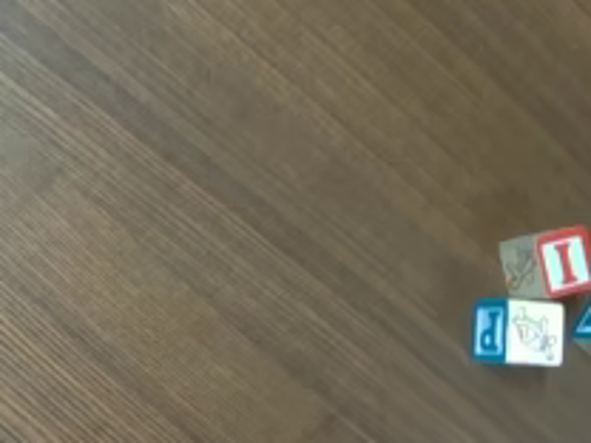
Pixel (257, 418) sits 41.9 centimeters from the camera.
Measured from the camera, pixel (15, 248) is 39.0 centimeters away.
Measured in 3D, the distance from pixel (44, 137) to pixel (515, 166) is 23.7 centimeters.
The distance from the camera to pixel (558, 137) is 49.5 centimeters.
A string stretched from pixel (257, 418) to pixel (546, 259) would measure 15.6 centimeters.
